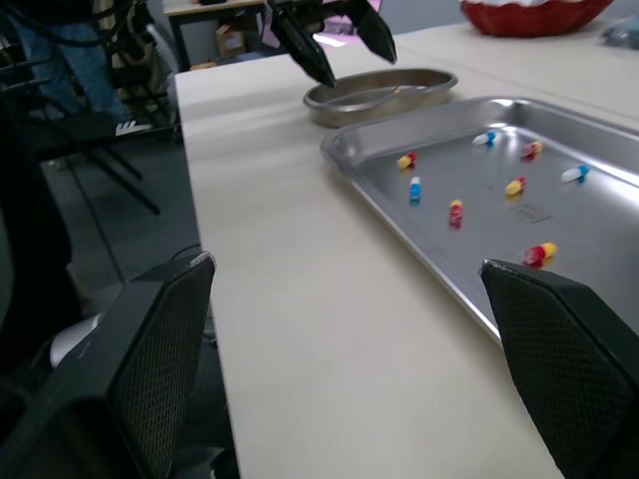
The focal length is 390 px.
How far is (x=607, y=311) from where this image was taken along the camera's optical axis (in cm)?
6.8

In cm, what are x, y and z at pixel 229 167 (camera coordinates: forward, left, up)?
(37.3, 8.7, 7.1)

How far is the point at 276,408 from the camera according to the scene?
16.3 cm

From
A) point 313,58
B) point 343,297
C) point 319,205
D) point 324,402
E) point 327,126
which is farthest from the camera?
point 327,126

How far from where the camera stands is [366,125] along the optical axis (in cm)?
33.8

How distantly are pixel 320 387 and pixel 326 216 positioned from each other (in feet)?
0.461

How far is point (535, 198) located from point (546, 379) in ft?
0.778

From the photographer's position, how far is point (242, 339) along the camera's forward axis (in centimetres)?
19.7

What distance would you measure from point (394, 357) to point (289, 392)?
50mm

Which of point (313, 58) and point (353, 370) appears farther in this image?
point (313, 58)

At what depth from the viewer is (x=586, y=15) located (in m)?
0.605

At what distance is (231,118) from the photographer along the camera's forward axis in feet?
1.606

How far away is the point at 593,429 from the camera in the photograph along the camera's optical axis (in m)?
0.063

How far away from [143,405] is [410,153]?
314 millimetres

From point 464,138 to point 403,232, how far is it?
7.68 inches

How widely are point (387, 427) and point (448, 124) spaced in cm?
28.9

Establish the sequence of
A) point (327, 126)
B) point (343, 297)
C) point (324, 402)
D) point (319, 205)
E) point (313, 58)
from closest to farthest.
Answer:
point (324, 402), point (343, 297), point (319, 205), point (313, 58), point (327, 126)

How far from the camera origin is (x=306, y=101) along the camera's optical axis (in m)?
0.429

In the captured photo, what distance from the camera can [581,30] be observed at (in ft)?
2.280

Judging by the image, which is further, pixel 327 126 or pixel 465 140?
pixel 327 126

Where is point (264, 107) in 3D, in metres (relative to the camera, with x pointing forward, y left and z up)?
(0.514, 0.074, 0.177)

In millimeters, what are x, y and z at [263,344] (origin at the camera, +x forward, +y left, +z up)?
(193, 28, -51)

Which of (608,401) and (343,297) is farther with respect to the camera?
(343,297)
